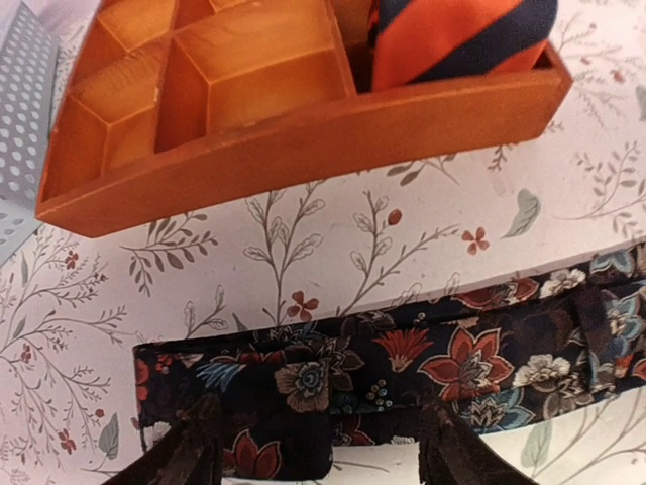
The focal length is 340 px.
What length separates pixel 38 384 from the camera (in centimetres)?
17.6

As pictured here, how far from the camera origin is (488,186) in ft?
0.485

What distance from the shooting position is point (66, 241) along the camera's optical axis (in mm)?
198

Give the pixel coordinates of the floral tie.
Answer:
(454,364)

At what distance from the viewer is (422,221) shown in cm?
15.0

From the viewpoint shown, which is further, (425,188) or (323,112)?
(425,188)

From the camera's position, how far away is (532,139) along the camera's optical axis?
0.147 m

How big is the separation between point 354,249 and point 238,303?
0.061 metres

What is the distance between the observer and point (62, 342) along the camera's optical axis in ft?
0.587

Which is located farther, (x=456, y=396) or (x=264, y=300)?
(x=264, y=300)

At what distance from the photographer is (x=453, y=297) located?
0.133m

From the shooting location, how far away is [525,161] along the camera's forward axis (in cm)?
14.6

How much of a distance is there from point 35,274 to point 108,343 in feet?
0.336

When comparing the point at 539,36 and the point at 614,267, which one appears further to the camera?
the point at 614,267

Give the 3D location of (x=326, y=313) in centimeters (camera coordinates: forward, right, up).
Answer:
(15.0, 0.3, -3.3)

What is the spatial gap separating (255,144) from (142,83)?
118 mm

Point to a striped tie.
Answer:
(454, 36)

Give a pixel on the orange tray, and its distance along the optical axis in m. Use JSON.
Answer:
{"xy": [303, 141], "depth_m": 0.130}

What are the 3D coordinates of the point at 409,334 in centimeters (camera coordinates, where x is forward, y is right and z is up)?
(12.8, 3.5, -3.8)

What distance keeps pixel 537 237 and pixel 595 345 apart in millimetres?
56
